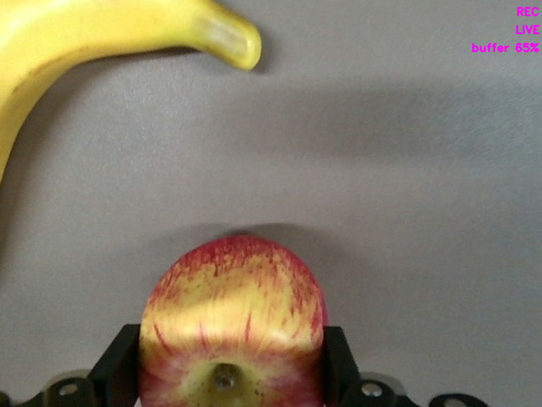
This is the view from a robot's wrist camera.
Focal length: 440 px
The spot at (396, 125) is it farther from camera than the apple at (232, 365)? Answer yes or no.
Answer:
Yes.
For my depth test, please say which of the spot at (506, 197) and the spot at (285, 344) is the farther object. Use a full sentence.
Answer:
When the spot at (506, 197) and the spot at (285, 344) are compared by camera distance, the farther is the spot at (506, 197).
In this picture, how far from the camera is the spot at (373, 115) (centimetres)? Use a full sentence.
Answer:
The distance between the lens and the spot at (373, 115) is 18.5 cm.
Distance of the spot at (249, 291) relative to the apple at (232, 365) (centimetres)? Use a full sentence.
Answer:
The 3D distance between the apple at (232, 365) and the spot at (249, 291) comes to 2.6 cm.
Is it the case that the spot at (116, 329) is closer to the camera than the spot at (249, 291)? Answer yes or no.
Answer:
No.
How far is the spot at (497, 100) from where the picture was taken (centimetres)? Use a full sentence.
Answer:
Looking through the camera, the spot at (497, 100) is about 18.3 cm away.
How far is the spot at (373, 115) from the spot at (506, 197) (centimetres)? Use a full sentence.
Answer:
The real-world distance between the spot at (373, 115) and the spot at (506, 197) is approximately 6.8 cm.
